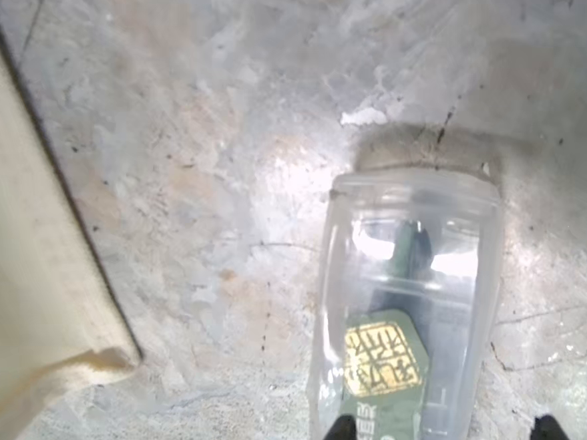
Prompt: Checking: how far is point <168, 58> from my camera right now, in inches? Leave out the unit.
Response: 4.6

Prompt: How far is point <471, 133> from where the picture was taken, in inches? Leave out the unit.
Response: 3.8

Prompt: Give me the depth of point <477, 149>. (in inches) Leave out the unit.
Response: 3.9

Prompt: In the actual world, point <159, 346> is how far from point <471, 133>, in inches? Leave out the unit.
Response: 4.9

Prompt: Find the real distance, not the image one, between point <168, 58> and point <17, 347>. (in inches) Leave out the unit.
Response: 3.6

